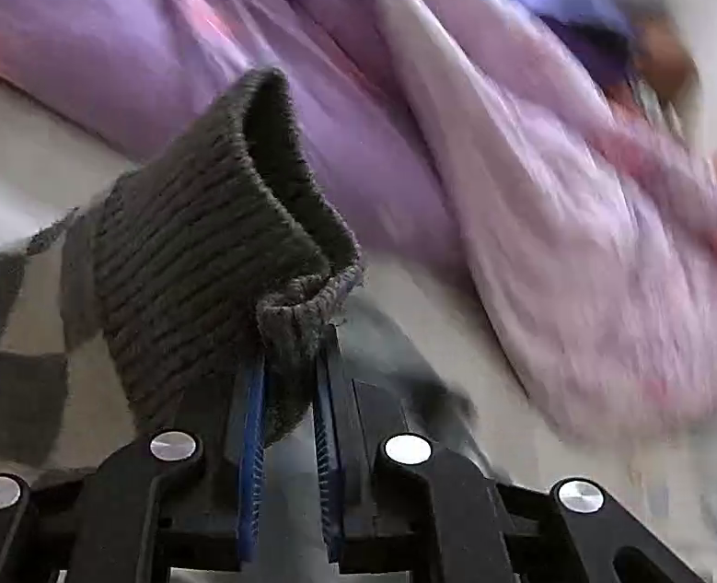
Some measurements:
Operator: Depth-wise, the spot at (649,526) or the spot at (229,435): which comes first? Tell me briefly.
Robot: I'd say the spot at (229,435).
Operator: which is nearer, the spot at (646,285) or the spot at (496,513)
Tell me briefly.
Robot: The spot at (496,513), it seems.
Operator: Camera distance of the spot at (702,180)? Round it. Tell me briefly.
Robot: It's 80 cm away.
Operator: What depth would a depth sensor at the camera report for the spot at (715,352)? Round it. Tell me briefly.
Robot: I'd estimate 71 cm.
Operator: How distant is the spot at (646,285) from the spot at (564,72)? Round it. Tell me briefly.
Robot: About 41 cm, straight-line.
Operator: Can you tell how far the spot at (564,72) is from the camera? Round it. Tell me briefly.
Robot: Looks like 88 cm.
